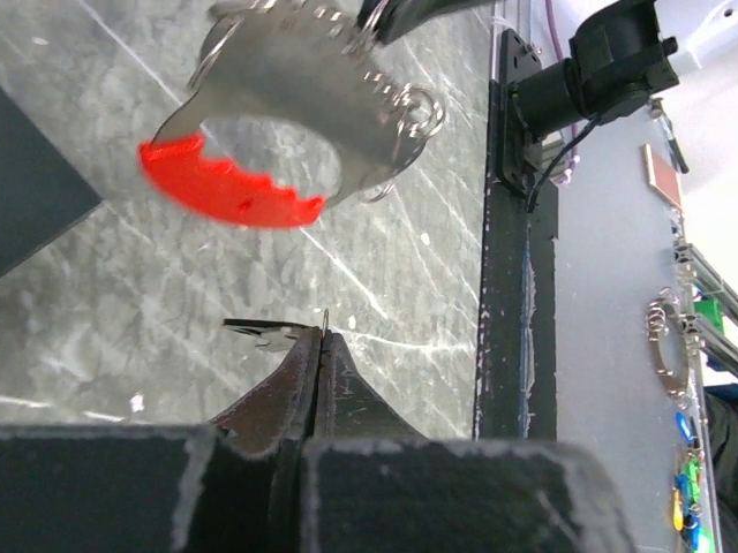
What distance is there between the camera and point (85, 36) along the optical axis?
24.4 centimetres

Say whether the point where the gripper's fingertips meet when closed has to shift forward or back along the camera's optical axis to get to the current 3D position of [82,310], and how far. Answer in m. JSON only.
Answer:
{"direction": "forward", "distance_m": 0.070}

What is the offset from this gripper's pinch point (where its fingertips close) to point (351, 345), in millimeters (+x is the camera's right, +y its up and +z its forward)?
(1, -26, 174)

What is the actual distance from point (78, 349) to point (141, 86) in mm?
141

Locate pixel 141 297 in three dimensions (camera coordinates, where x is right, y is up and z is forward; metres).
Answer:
(-0.111, -0.010, 0.238)

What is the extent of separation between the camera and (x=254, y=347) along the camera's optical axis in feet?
0.900

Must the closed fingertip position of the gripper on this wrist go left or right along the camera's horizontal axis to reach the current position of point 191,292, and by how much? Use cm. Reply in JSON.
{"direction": "left", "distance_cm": 8.0}

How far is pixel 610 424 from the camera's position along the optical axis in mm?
543

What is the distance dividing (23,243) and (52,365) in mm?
55

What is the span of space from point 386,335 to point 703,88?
3.597 ft

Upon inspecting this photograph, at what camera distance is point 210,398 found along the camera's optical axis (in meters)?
0.252

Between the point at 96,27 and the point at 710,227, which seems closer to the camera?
the point at 96,27

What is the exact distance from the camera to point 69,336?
21.3cm

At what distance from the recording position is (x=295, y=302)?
29.9cm

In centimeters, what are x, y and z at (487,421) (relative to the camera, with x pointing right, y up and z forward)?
(9.4, -11.6, 40.3)

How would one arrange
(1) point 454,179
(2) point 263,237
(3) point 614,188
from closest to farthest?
(2) point 263,237 → (1) point 454,179 → (3) point 614,188

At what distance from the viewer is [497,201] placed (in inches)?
18.84

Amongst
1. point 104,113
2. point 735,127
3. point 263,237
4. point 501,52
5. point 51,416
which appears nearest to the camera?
point 51,416

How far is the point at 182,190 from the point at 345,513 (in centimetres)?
15.4

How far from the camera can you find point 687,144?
1137 millimetres

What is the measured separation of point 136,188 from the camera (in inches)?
9.70

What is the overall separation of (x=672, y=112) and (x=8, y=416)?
128.2 centimetres

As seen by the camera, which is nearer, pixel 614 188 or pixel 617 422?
pixel 617 422

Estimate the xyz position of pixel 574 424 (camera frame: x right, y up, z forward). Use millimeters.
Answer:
(200, -144, 491)

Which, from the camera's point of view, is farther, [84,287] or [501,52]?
[501,52]

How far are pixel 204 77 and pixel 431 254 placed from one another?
0.924ft

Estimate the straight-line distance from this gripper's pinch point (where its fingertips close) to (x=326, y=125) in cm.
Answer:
7.2
